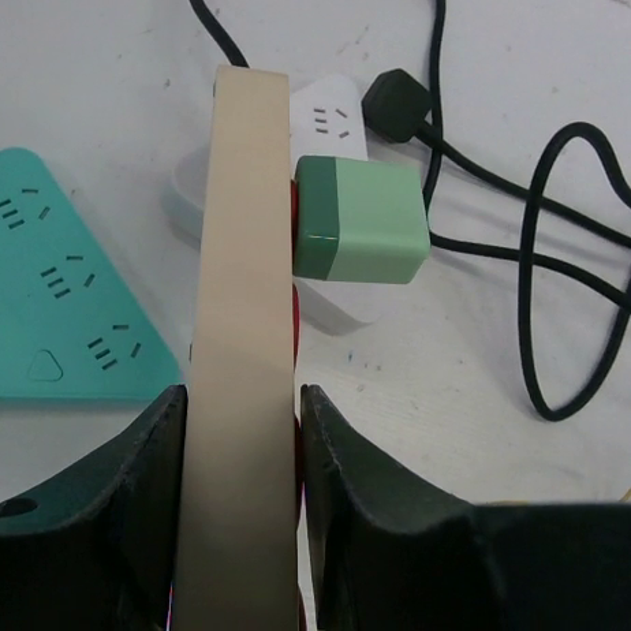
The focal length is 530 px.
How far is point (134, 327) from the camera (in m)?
0.261
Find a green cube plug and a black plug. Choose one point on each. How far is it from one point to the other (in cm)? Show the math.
Green cube plug: at (361, 221), depth ≈ 17.8 cm
Black plug: at (396, 101), depth ≈ 31.2 cm
Gap in the image plane ≈ 10.2 cm
Depth gap = 31.2 - 17.8 = 13.4 cm
Total distance = sqrt(gap in the image plane^2 + depth gap^2) = sqrt(10.2^2 + 13.4^2) = 16.8 cm
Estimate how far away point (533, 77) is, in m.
0.375
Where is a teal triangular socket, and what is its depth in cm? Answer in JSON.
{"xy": [22, 297], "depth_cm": 24.7}
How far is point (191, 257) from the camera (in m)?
0.305
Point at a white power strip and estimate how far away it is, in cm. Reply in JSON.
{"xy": [329, 112], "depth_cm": 30.3}
